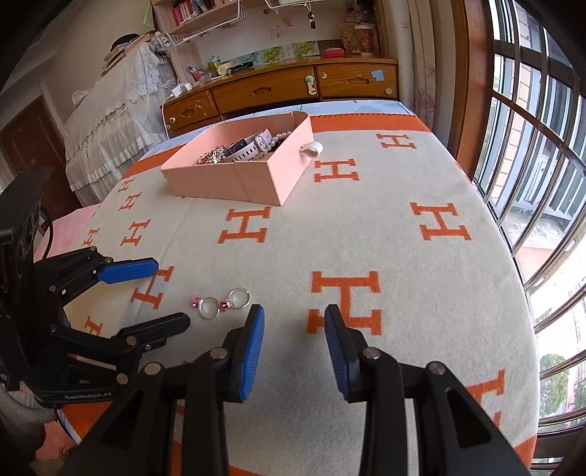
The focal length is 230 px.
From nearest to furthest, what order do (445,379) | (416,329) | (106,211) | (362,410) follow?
(445,379)
(362,410)
(416,329)
(106,211)

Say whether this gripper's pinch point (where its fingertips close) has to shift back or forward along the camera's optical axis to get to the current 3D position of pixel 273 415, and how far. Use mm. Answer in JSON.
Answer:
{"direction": "back", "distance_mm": 26}

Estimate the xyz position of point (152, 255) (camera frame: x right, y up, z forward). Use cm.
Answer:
(-15.2, -0.3, 20.7)

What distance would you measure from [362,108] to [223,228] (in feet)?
1.14

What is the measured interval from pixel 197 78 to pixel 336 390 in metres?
1.63

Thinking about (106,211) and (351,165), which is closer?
(351,165)

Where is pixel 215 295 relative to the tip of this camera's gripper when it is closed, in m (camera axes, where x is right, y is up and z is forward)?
(-0.061, 0.004, 0.032)

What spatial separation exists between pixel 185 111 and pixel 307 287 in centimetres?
120.1

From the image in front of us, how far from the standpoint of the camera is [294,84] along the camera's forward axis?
0.75 m

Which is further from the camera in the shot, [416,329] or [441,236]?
[441,236]

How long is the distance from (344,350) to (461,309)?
98 millimetres

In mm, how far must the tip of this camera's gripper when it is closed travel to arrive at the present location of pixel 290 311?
14

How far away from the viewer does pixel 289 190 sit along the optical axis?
0.21 m

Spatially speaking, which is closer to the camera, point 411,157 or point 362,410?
point 362,410

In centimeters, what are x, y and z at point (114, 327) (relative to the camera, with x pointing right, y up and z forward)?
(-17.8, -7.4, 16.0)

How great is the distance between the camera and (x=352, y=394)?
6.4 cm

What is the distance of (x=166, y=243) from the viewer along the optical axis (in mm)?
213

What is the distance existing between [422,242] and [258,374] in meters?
0.15

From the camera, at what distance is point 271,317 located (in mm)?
142

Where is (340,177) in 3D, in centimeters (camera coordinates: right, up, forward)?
(4.8, 7.8, 21.8)

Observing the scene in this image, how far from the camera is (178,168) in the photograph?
0.719ft

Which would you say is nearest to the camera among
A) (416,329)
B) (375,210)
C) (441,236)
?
(416,329)

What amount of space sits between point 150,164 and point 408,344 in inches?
21.47

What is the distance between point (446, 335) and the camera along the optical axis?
0.355 ft

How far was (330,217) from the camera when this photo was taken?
0.19 metres

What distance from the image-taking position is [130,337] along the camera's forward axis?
10.4 cm

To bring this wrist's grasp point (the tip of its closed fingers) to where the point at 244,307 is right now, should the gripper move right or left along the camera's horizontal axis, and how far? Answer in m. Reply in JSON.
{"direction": "left", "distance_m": 0.036}
